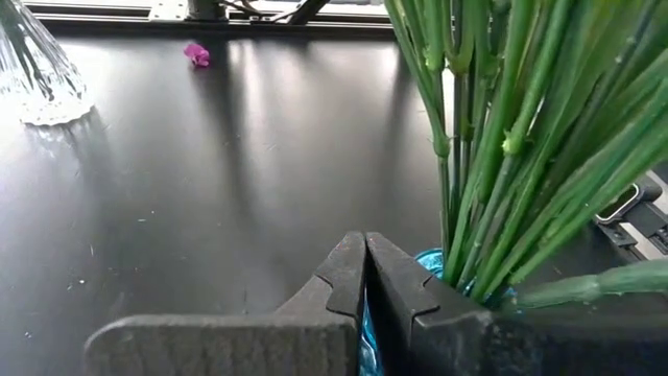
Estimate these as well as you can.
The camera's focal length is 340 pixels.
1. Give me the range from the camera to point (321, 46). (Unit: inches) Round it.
Estimated at 22 inches.
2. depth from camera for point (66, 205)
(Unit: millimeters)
Estimated at 270 millimeters.
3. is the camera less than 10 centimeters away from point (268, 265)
nope
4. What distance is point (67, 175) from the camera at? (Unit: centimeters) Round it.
Depth: 29 centimeters.
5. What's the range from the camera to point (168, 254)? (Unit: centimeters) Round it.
Somewhere near 25 centimeters.
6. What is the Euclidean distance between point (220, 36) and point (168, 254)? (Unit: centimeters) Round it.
About 41 centimeters, straight-line.
